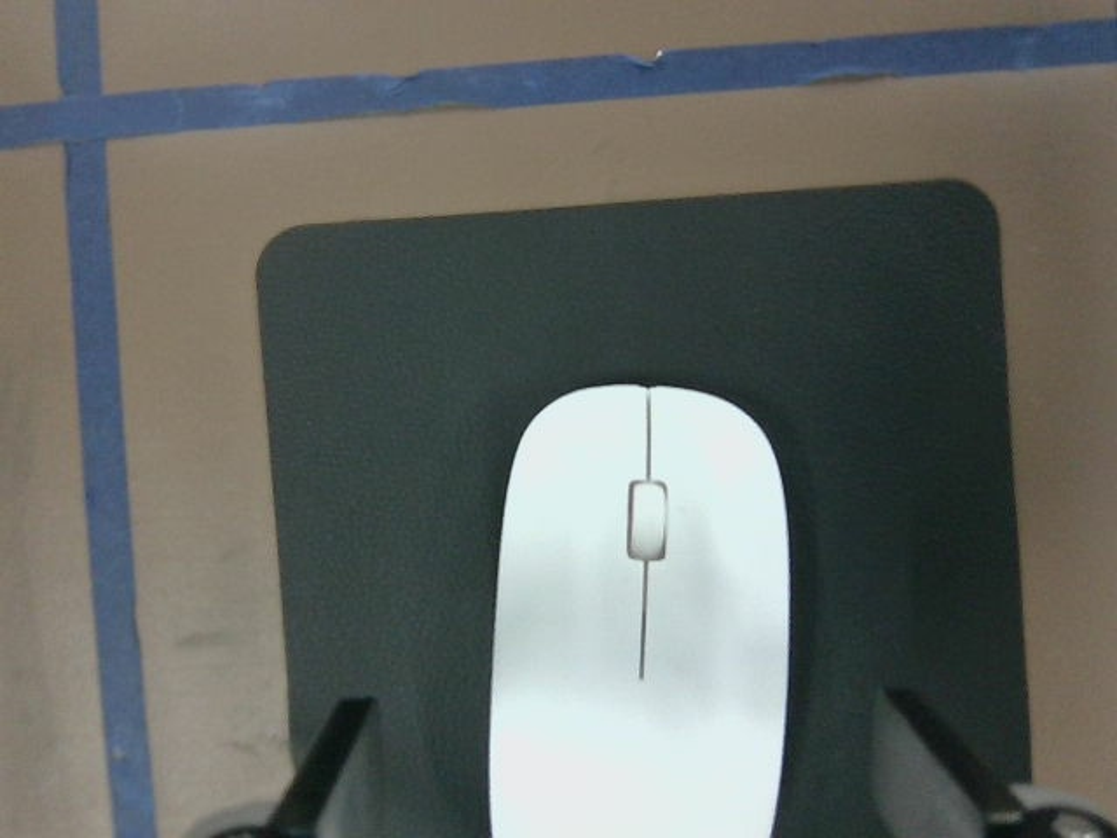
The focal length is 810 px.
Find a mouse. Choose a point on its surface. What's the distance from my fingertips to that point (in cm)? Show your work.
Where the fingertips would meet: pixel (622, 713), depth: about 16.0 cm
Mouse: pixel (637, 706), depth: about 15.9 cm
Ahead = object depth - fingertip depth = 15.9 - 16.0 = -0.1 cm
Right of the fingertips: about 0.3 cm
Down from the fingertips: about -0.2 cm
Straight-line distance = sqrt(ahead^2 + right^2 + down^2) = sqrt((-0.1)^2 + 0.3^2 + (-0.2)^2) = 0.4 cm
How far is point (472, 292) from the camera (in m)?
0.178
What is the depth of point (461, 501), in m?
0.179
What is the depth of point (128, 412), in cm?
18.0
